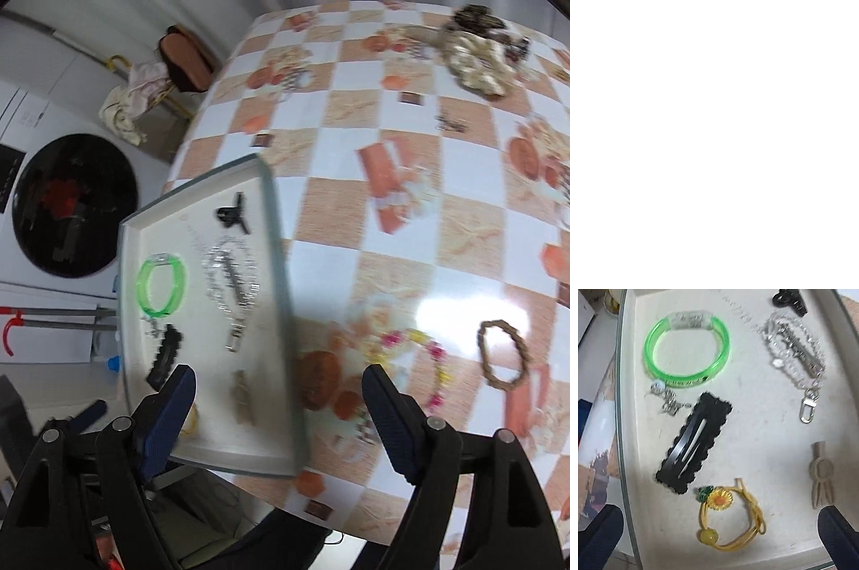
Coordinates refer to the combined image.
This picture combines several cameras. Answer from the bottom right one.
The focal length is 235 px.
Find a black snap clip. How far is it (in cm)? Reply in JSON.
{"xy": [693, 442], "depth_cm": 18.4}
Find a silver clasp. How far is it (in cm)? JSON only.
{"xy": [798, 358], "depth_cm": 19.9}
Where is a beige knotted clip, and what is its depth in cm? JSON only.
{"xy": [821, 476], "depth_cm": 18.1}
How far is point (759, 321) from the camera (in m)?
0.21
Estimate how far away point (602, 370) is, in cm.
83.0
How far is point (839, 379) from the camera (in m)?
0.20
